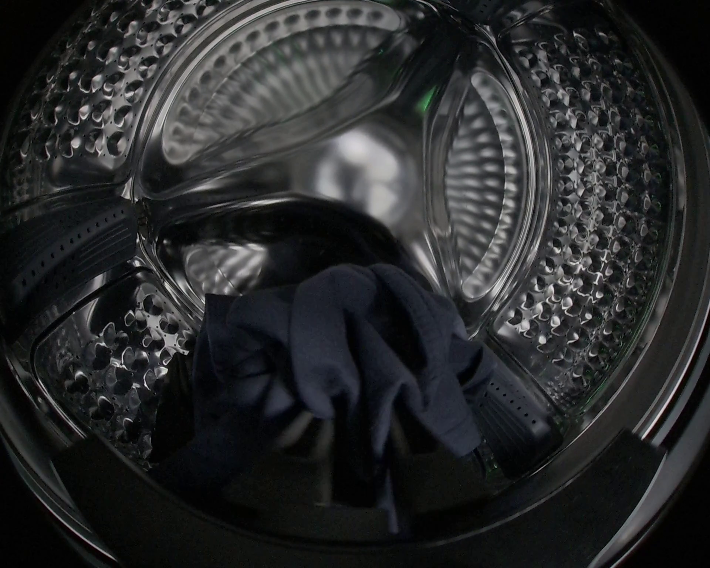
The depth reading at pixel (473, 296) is 22.7 centimetres.
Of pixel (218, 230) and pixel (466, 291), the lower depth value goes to pixel (218, 230).
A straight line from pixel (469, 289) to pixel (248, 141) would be 28.2 centimetres long.
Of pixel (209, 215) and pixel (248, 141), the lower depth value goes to pixel (248, 141).
